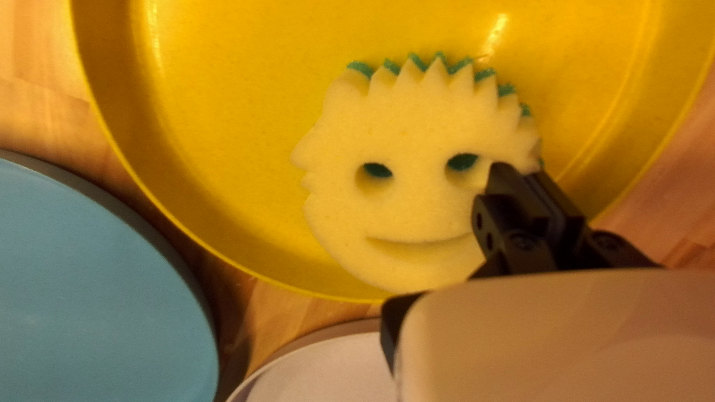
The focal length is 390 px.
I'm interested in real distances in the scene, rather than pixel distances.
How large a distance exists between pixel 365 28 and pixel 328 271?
0.407ft

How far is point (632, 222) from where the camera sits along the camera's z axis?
0.700 ft

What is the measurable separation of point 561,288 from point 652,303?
0.050 feet

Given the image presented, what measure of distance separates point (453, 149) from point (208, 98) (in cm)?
11.5

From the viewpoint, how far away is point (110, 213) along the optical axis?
0.626ft

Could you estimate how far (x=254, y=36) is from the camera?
0.568ft

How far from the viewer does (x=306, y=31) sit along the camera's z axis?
172mm

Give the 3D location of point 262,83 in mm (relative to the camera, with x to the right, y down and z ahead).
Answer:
(-42, -53, 182)

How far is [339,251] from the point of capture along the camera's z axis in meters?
0.174

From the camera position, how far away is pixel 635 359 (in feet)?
0.206

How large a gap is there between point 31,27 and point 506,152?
210 mm

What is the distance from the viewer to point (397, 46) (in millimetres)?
174

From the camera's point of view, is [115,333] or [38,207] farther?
[115,333]

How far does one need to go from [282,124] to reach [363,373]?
17.7cm

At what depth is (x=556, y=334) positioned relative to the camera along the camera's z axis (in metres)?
0.067

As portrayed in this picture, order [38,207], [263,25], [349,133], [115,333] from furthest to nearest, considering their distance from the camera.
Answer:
[115,333]
[38,207]
[263,25]
[349,133]

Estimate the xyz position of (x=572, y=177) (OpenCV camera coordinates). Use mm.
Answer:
(109, -11, 196)

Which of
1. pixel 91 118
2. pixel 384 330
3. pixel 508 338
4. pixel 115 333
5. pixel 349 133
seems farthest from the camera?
pixel 115 333

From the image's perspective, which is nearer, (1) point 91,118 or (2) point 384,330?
(2) point 384,330

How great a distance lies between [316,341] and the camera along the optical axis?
23.0cm

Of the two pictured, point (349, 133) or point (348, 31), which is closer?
point (349, 133)

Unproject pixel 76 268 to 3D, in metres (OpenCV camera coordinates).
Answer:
(-0.163, 0.041, 0.233)

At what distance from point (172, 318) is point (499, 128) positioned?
0.222m
